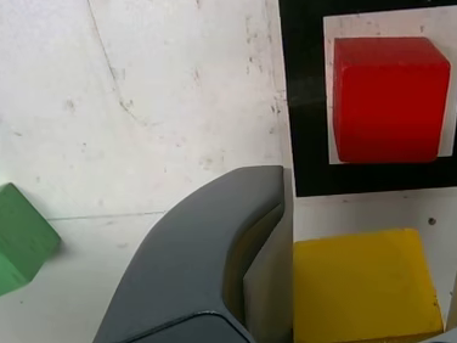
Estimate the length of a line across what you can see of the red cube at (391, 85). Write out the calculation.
Actual size ≈ 5.2 cm
Endpoints: (391, 38), (391, 162)
Apparent size = 162 − 38 = 124 px
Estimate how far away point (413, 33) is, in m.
0.201
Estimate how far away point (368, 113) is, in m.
0.182
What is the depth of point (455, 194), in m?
0.247
